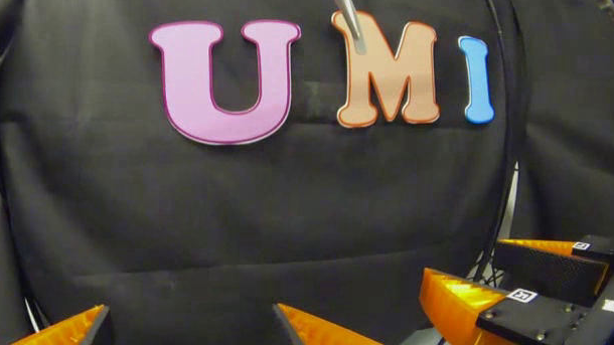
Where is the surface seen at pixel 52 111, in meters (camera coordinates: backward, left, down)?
(-0.435, 0.447, -0.131)

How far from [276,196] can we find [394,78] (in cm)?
39.8

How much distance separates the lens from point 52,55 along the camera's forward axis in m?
0.424

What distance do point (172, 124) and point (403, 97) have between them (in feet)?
1.697

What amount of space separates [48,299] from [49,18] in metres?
0.670

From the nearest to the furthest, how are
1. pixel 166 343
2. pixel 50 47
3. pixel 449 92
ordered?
pixel 50 47
pixel 166 343
pixel 449 92

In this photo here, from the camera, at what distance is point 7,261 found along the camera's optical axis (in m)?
0.383

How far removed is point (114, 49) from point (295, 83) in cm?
37.3

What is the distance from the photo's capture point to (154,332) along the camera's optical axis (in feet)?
1.861

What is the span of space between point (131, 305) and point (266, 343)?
1.243 feet

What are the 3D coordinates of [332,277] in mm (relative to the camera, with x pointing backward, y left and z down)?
(-734, -76, 277)

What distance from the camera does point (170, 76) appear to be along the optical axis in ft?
1.788

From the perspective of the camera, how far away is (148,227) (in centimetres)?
53.1

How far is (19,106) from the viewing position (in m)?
0.401

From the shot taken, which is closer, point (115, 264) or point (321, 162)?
point (115, 264)

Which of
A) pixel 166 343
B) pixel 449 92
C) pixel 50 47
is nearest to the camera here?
pixel 50 47

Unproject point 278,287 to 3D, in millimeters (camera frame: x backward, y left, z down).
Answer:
(-694, 49, 295)

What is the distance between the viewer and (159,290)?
55.7 cm

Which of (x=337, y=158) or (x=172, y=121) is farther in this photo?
(x=337, y=158)

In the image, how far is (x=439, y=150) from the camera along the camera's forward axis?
75.6 centimetres

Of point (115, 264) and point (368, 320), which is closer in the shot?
point (115, 264)

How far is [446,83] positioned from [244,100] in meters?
0.512

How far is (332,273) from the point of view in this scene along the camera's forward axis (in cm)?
73.3
